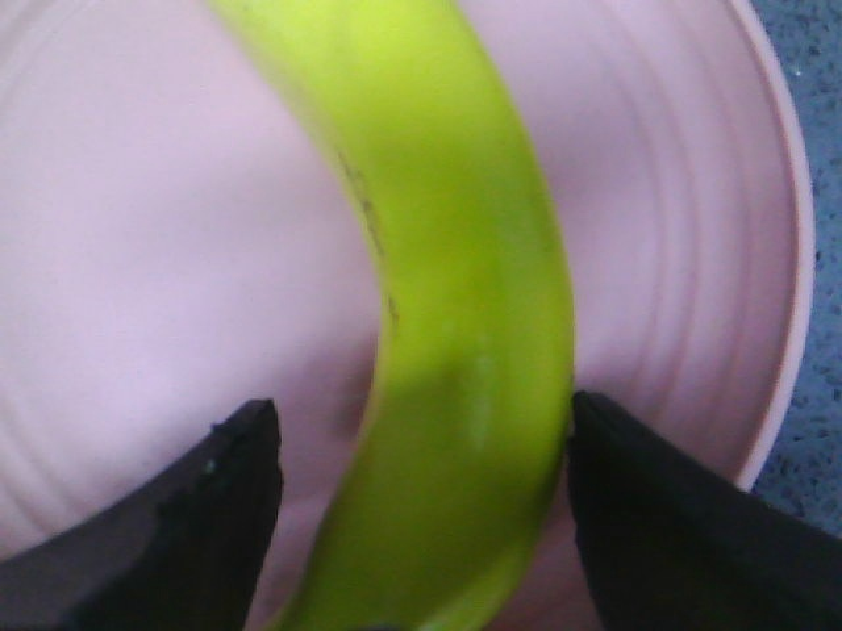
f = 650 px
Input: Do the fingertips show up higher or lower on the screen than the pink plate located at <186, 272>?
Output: lower
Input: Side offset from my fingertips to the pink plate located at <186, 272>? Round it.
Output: 5 cm left
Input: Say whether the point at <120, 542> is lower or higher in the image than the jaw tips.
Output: lower
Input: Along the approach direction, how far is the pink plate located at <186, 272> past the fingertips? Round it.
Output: about 4 cm
